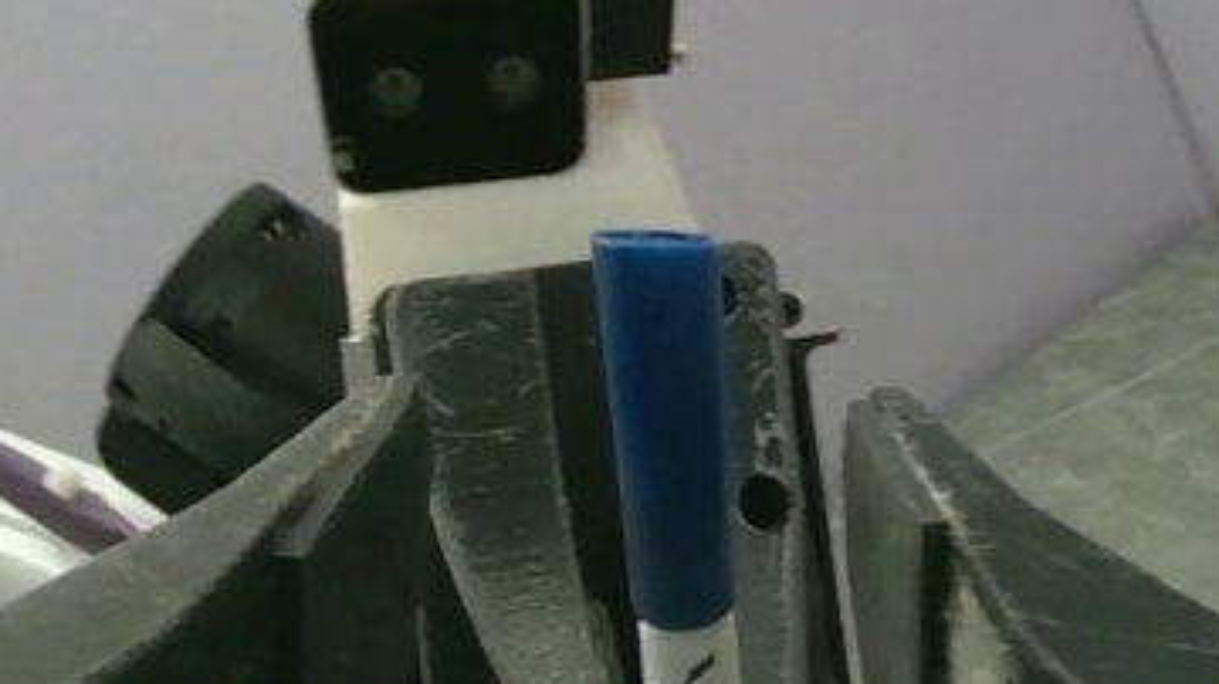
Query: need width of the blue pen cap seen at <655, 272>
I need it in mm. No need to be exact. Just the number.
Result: 11
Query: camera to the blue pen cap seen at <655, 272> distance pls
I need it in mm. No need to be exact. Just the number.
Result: 135
